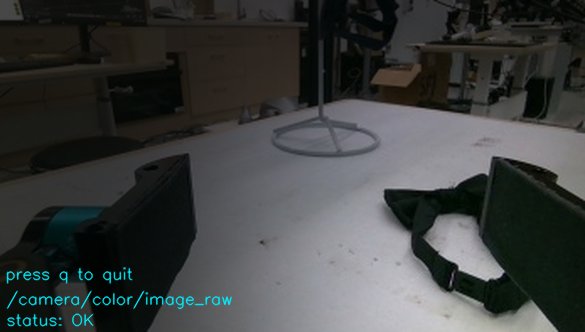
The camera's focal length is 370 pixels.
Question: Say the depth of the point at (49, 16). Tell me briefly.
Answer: I'd say 1.57 metres.

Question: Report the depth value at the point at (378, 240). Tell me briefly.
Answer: Estimated at 0.25 metres.

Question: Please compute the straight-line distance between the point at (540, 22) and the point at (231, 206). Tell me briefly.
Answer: Roughly 1.89 metres in a straight line.

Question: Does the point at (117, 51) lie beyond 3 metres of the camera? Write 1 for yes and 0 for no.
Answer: 0

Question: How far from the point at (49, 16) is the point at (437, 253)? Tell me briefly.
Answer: Around 1.90 metres.

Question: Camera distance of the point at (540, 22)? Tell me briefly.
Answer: I'd say 1.61 metres.

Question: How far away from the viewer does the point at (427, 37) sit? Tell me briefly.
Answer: It's about 3.57 metres away.

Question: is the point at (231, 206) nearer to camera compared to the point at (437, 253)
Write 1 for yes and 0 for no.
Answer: 0

